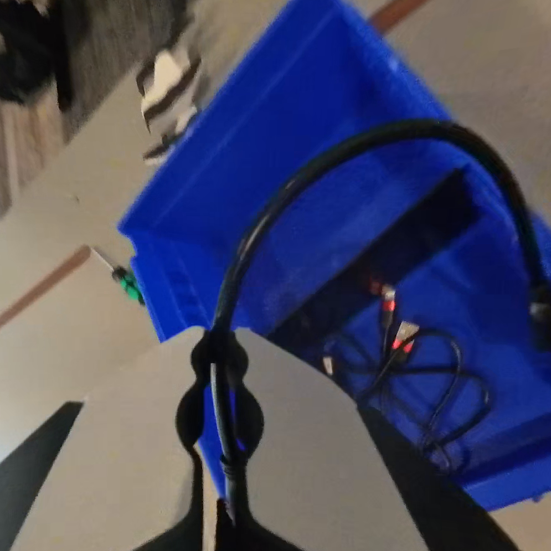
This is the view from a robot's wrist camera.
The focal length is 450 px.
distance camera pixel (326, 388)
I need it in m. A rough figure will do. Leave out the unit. 0.10
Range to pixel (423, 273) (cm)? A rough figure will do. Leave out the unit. 32
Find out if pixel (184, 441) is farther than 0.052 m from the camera Yes.
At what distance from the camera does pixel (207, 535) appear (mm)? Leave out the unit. 356
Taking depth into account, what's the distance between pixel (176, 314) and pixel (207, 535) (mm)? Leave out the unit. 202
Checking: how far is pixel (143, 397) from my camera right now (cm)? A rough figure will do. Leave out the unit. 9
